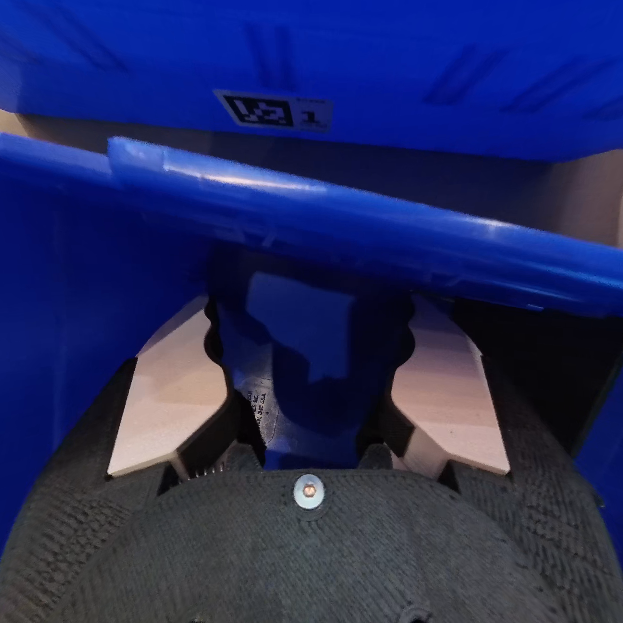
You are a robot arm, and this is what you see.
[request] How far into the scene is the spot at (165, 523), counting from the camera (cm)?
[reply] The depth is 4.5 centimetres.
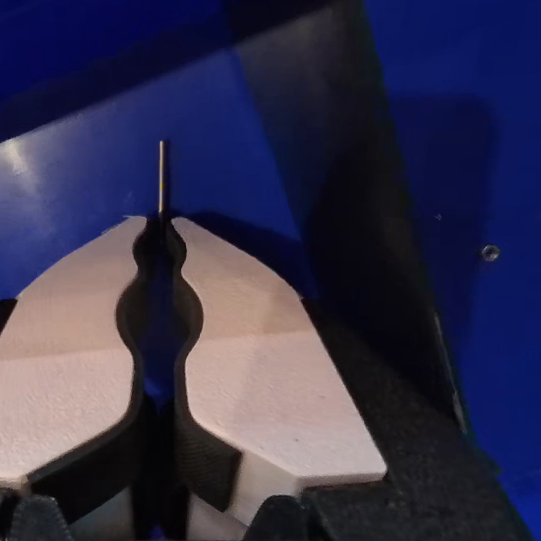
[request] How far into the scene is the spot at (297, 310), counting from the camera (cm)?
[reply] The depth is 9.6 centimetres.
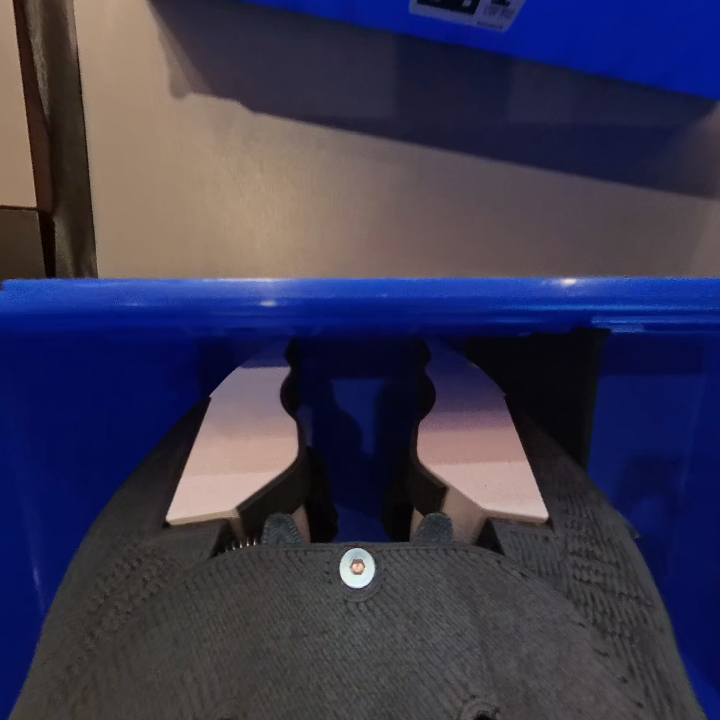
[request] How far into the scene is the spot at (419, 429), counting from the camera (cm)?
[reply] The depth is 8.0 centimetres.
